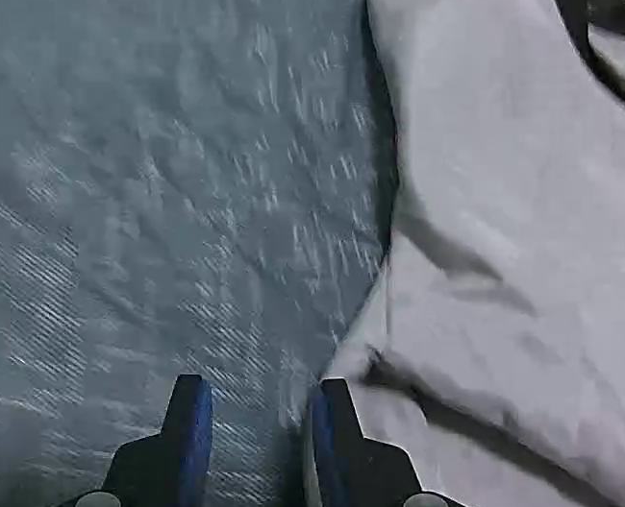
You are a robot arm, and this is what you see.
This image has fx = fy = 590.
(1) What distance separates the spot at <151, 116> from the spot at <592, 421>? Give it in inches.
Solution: 6.8 in.
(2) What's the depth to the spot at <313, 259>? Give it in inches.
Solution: 7.1 in.
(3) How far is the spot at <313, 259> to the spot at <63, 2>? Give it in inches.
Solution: 5.5 in.
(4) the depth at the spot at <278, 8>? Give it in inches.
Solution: 9.7 in.
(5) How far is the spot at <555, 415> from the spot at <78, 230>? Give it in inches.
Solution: 5.9 in.
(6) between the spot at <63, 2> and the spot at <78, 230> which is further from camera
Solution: The spot at <63, 2>.
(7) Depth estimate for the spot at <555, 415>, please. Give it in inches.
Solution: 6.4 in.
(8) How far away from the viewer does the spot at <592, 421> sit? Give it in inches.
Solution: 6.5 in.
